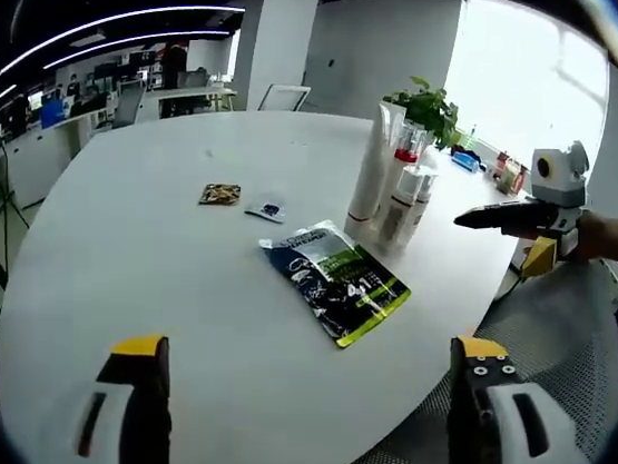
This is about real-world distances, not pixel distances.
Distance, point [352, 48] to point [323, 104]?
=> The distance is about 1.01 m.
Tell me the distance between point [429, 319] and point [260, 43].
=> Roughly 2.99 m in a straight line.
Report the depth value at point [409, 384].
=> I'd say 0.17 m.
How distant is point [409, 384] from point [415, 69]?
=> approx 2.91 m
